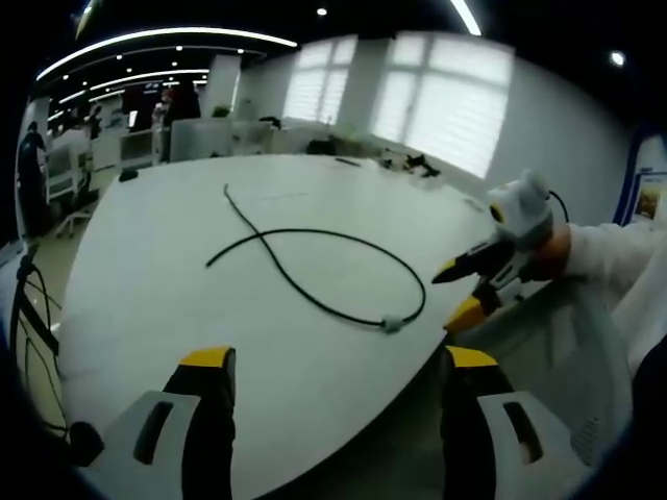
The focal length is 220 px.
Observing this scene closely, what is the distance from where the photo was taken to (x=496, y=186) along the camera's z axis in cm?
177.5

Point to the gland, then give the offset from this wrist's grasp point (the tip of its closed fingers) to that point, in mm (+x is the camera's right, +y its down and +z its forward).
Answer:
[391,323], offset (78, 48, 193)

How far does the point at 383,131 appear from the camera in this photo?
8.196 ft

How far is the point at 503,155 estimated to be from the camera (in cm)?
160.5

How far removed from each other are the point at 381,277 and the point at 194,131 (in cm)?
140.6

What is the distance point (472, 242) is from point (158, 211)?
1.02 meters

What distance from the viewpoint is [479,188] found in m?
1.92

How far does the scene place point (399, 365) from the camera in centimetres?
26.3

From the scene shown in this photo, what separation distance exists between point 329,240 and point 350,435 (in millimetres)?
391

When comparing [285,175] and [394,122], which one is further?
[394,122]

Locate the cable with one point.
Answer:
(313, 231)

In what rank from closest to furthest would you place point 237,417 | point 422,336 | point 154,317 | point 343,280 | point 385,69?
point 237,417
point 154,317
point 422,336
point 343,280
point 385,69

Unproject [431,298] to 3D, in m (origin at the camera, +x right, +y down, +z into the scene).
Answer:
(0.187, 0.091, 0.398)

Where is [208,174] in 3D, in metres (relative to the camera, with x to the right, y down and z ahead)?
(-0.493, -0.299, 0.711)

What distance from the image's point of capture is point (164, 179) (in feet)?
1.98

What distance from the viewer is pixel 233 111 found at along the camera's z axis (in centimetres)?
479.8

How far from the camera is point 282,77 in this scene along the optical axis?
335.4 centimetres

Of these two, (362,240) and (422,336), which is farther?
(362,240)

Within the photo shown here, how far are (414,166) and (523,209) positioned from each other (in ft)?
5.52
